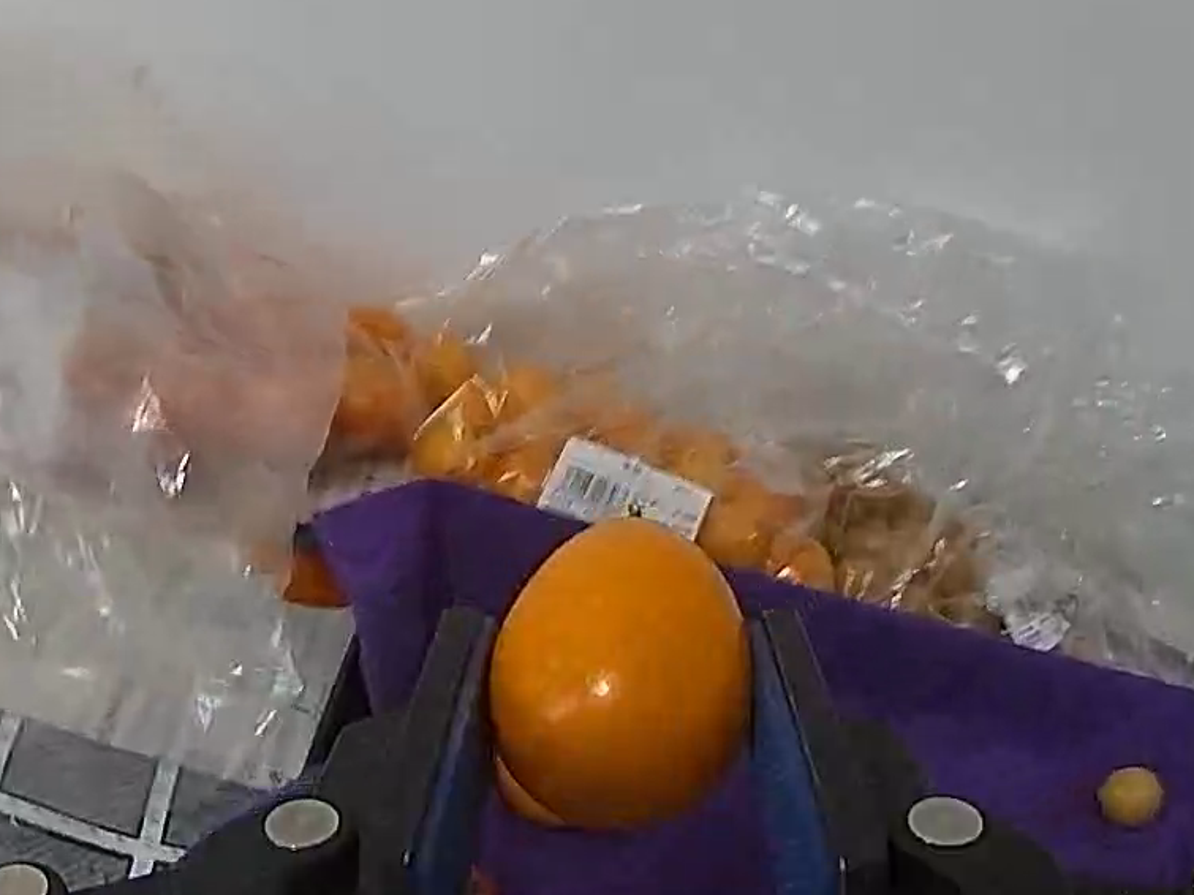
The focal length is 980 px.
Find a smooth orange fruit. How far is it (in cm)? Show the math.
Pixel: (620, 671)
Edges: (491, 674), (750, 674)
Size in pixels = 750 − 491 = 259 px
True size ≈ 2.9 cm
Distance = focal length × true size / size in pixels = 980 × 2.9 / 259 = 11.0 cm
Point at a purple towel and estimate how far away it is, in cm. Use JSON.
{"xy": [952, 718], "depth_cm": 32.3}
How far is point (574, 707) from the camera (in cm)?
9.9
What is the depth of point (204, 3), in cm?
36.5
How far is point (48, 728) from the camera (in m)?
0.203
